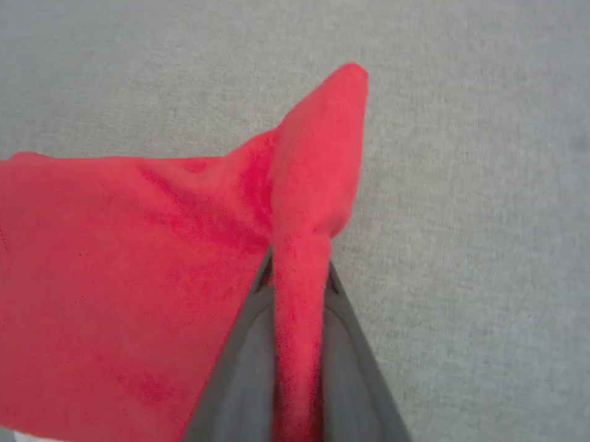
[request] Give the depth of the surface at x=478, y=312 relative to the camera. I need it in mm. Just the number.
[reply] 145
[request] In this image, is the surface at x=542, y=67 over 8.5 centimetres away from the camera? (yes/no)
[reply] yes
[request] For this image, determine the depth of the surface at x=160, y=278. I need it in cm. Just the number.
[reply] 16.5
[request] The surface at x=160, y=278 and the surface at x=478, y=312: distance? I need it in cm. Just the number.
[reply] 16.3
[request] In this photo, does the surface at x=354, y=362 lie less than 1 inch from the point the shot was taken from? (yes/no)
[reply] no
